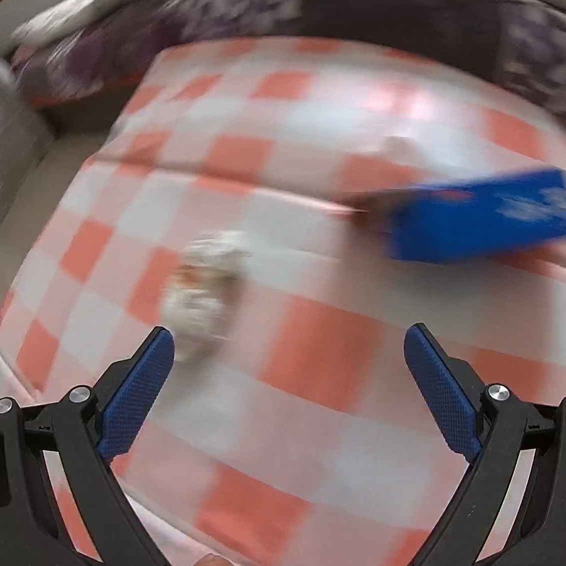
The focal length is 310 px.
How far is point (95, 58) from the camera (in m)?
0.497
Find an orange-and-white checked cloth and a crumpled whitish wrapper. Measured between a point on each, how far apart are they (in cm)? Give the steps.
Orange-and-white checked cloth: pixel (321, 335), depth ≈ 16.9 cm
Crumpled whitish wrapper: pixel (205, 286), depth ≈ 16.6 cm
Gap in the image plane ≈ 7.0 cm
Depth gap = 16.9 - 16.6 = 0.3 cm
Total distance = sqrt(gap in the image plane^2 + depth gap^2) = sqrt(7.0^2 + 0.3^2) = 7.0 cm
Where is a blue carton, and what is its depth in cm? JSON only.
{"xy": [485, 216], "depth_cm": 13.2}
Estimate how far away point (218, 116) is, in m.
0.271
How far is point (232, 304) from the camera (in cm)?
18.8
